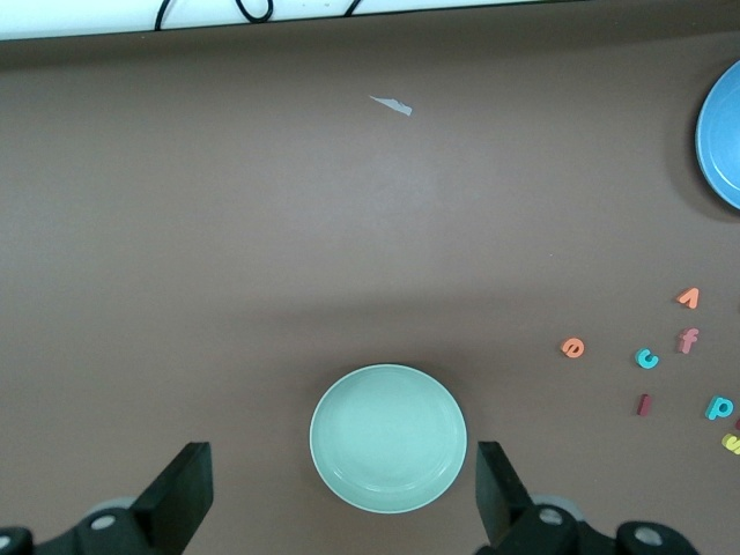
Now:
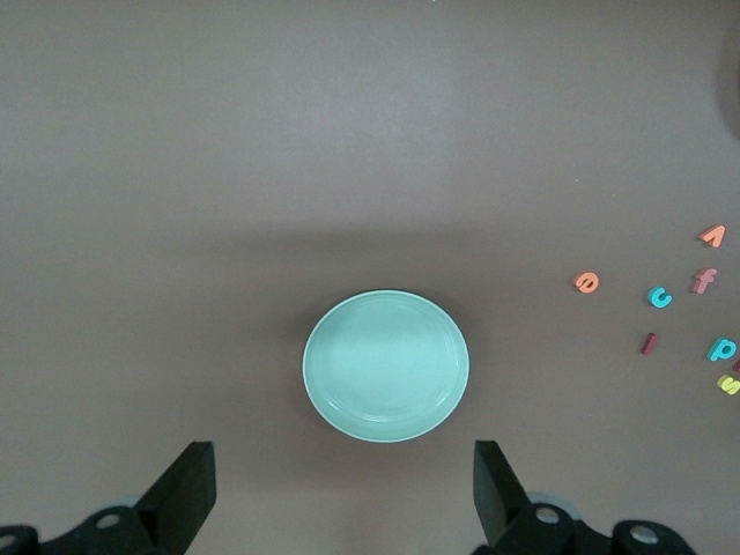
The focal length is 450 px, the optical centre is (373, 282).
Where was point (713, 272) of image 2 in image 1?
[695, 332]
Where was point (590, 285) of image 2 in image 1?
[576, 350]
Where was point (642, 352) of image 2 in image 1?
[638, 413]
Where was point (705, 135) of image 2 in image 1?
[664, 209]
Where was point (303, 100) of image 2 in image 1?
[302, 201]
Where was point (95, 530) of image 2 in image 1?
on the gripper
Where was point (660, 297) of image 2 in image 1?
[647, 358]
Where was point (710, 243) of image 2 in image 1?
[687, 304]
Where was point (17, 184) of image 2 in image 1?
[65, 284]
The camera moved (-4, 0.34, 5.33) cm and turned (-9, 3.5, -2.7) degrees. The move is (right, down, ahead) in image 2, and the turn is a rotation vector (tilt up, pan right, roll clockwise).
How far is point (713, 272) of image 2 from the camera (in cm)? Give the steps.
Same point in image 1: (695, 332)
Lens distortion: small
With the camera's turn undone = (695, 332) rotated by (9, -3.5, 2.7) degrees = (652, 274)
Parallax in x = 652 − 713 = -61 px
Pixels from centre = 652 − 373 = 279 px
Depth = (focal length × move right − pixels from centre × move ahead) / parallax = (450 × (-4) − 279 × 5.33) / (-61) = (-1800 − 1487.07) / (-61) = -3287.07 / (-61) = 53.9 cm
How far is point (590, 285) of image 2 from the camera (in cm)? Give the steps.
Same point in image 1: (576, 350)
Lens distortion: small
With the camera's turn undone = (576, 350) rotated by (9, -3.5, 2.7) degrees = (540, 286)
Parallax in x = 540 − 590 = -50 px
Pixels from centre = 540 − 373 = 167 px
Depth = (focal length × move right − pixels from centre × move ahead) / parallax = (450 × (-4) − 167 × 5.33) / (-50) = (-1800 − 890.11) / (-50) = -2690.11 / (-50) = 53.8 cm
